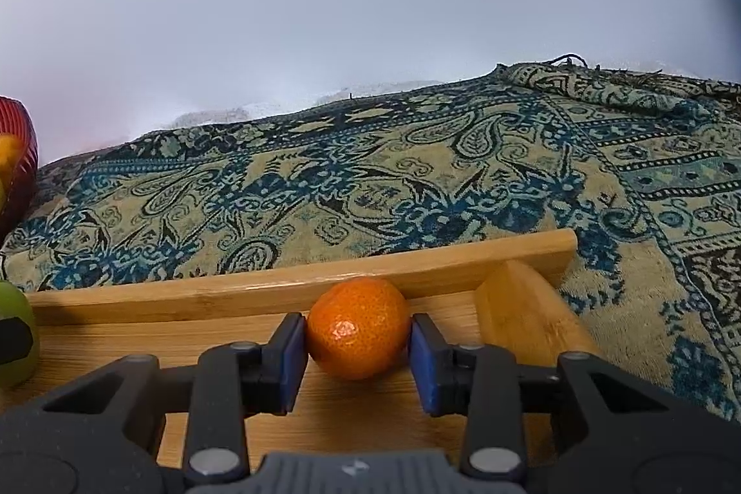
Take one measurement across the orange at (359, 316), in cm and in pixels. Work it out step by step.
True size ≈ 3.1 cm
Endpoints: (359, 277), (359, 380)
Size in the image = 380 - 277 = 103 px
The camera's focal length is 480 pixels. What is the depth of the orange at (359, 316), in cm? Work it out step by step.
Distance = focal length × true size / size in the image = 480 × 3.1 / 103 = 14.4 cm
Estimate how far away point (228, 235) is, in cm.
27.7
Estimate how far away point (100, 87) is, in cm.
51.5
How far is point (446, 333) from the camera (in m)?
0.177
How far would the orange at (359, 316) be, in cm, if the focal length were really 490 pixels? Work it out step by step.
Distance = focal length × true size / size in the image = 490 × 3.1 / 103 = 14.7 cm
